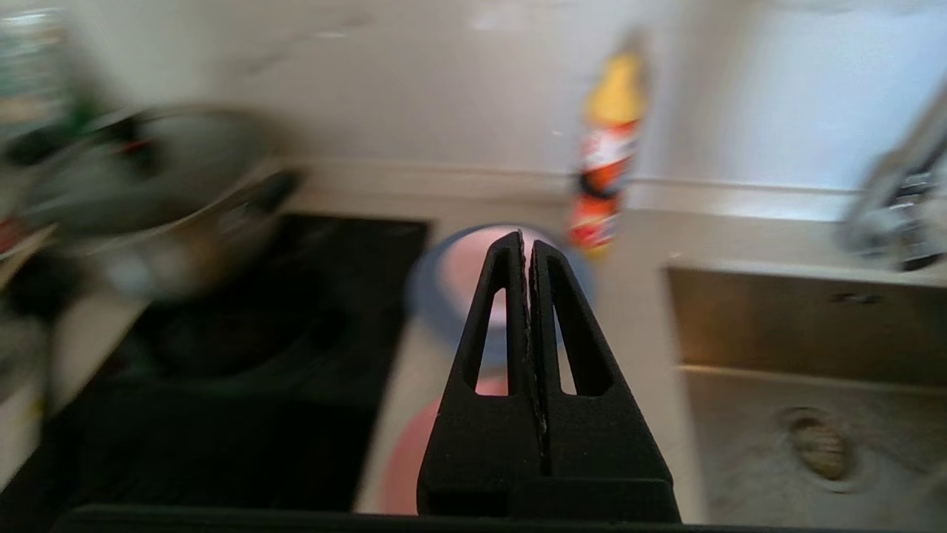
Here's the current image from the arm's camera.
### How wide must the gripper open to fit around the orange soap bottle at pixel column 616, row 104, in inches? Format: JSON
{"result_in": 2.1}

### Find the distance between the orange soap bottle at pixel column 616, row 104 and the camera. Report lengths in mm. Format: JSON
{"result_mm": 431}

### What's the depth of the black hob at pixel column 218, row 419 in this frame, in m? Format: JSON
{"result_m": 0.466}

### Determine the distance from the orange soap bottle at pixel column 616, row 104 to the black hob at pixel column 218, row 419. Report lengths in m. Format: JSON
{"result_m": 0.482}

